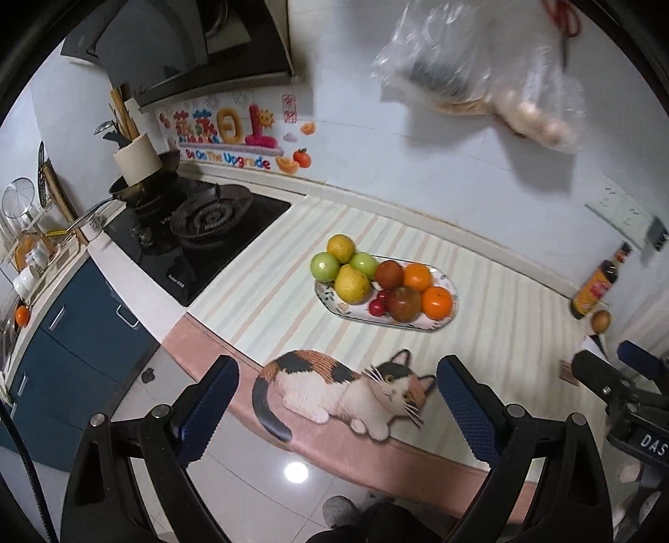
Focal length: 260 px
Estimate the real-world distance between pixel x=261, y=407 and pixel x=447, y=254.
1: 23.8 centimeters
2: 107.7 centimeters
3: 50.7 centimeters
4: 11.2 centimeters
Answer: 3
how far pixel x=292, y=356 from pixel x=490, y=147
1: 31.6 centimeters
2: 18.4 centimeters
3: 54.1 centimeters
4: 10.7 centimeters
Answer: 3
Taking depth into account, what's the distance between pixel x=283, y=147 and pixel x=348, y=109?
1: 11.6 centimeters
2: 98.9 centimeters
3: 23.8 centimeters
4: 48.5 centimeters
Answer: 3
Range to pixel x=292, y=356?
1: 41.7 centimeters
2: 68.8 centimeters
Answer: 1
Where along the depth axis is pixel x=184, y=291, counting from the camera?
1: 49.6 centimeters
2: 34.0 centimeters
Answer: 1
Verify: pixel x=447, y=254 has smaller depth from the camera than pixel x=490, y=147.
1: Yes
2: No
Answer: 2
At what distance from the camera does pixel x=348, y=109 appear?
1: 14.1 centimeters
2: 47.3 centimeters
3: 86.8 centimeters
4: 25.8 centimeters
Answer: 2
